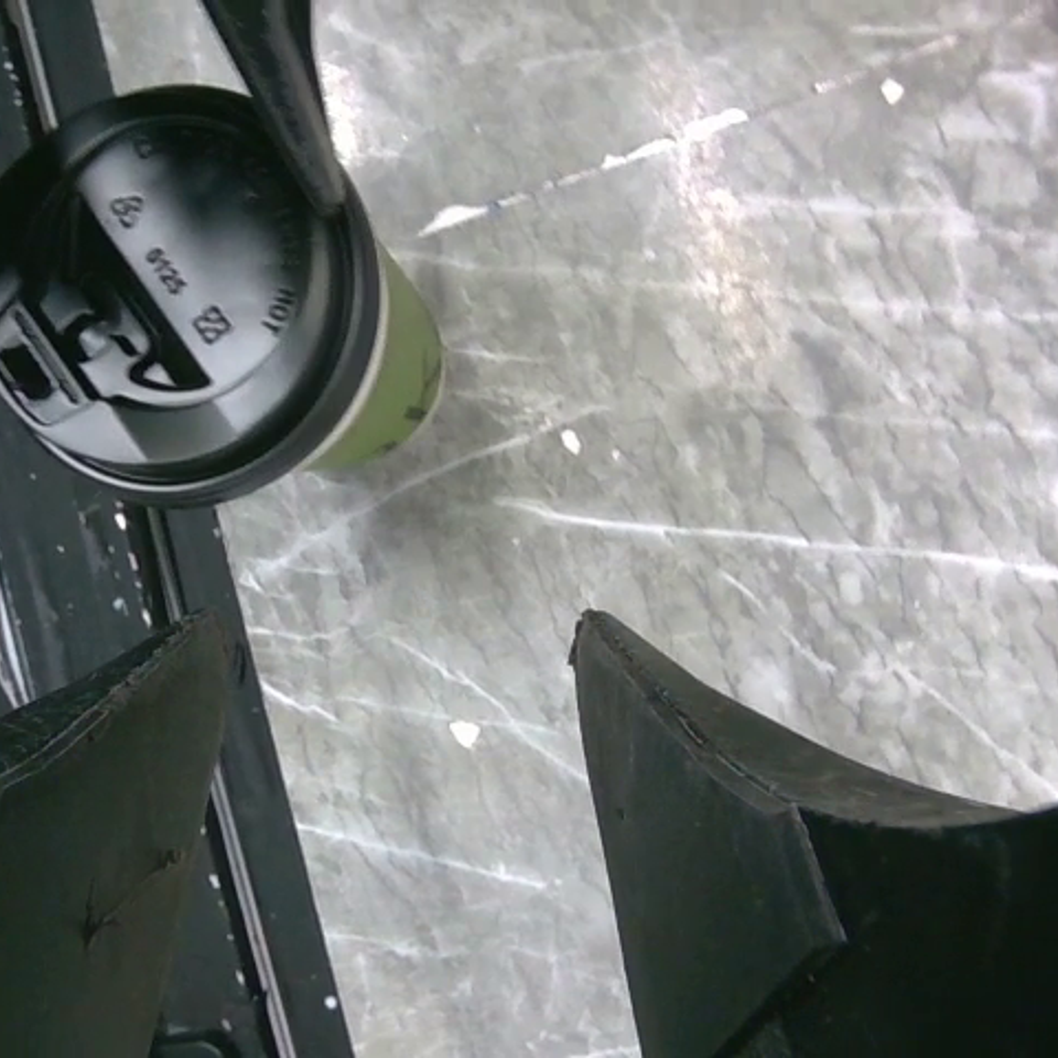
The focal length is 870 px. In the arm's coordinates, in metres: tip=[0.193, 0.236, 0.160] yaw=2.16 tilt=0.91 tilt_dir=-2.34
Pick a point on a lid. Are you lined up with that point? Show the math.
Lid: pixel (170, 325)
Where the gripper would land, going straight down: (536, 578)
Gap right in the image ~ -0.053 m
Gap up in the image ~ 0.059 m
Image right, in the arm's axes = (cos(yaw), sin(yaw)) = (cos(2.16), sin(2.16)) = (-0.556, 0.831)
Image up, in the arm's axes = (-sin(yaw), cos(yaw)) = (-0.831, -0.556)
Move = gap right * image right + gap up * image up = -0.053 * (-0.556, 0.831) + 0.059 * (-0.831, -0.556) = (-0.020, -0.077) m
Target = tip + move = (0.193, 0.236) + (-0.020, -0.077) = (0.173, 0.159) m
Length of the move = sqrt((-0.020)**2 + (-0.077)**2) = 0.080 m
Lined up (within 0.02 m)? 0.080 >= 0.02, so no
